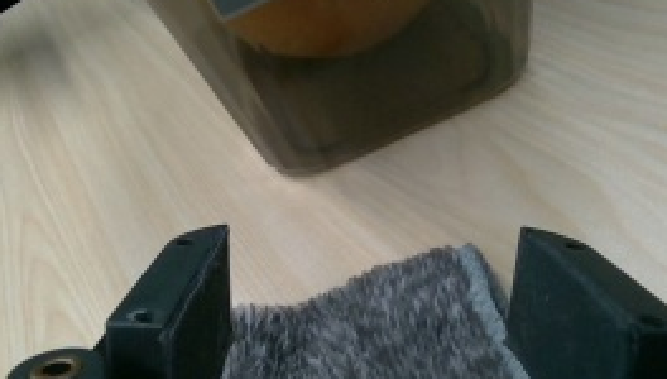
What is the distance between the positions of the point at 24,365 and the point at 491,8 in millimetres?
194

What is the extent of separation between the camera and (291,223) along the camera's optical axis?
229 millimetres

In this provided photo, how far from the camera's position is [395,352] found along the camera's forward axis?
0.16 meters

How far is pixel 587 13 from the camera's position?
25.8cm

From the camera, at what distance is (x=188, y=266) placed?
3.38 inches

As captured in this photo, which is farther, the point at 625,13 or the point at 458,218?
the point at 625,13

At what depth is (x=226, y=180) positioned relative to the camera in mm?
262

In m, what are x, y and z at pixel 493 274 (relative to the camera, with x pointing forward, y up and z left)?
(0.179, -0.028, -0.052)

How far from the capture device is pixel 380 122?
0.23 meters

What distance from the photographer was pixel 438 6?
200mm

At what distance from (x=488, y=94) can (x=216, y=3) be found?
13.6cm

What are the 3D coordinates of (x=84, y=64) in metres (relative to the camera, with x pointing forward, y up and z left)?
(0.405, 0.092, 0.184)

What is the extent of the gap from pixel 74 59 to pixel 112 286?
24.9 cm

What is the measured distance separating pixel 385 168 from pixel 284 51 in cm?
6.9

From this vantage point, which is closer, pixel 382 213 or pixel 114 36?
pixel 382 213

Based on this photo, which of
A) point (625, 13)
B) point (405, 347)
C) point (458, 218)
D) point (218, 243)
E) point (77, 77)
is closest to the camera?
point (218, 243)

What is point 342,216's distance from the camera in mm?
223

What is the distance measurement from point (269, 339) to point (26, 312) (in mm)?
144

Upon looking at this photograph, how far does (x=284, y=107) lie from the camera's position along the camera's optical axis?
8.31 inches

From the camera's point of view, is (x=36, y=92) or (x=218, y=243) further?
(x=36, y=92)

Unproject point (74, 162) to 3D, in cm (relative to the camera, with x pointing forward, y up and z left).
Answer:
(31.9, 1.6, 15.2)

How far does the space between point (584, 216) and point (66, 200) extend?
0.834 feet

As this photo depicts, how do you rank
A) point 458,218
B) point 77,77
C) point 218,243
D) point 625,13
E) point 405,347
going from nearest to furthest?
point 218,243 → point 405,347 → point 458,218 → point 625,13 → point 77,77
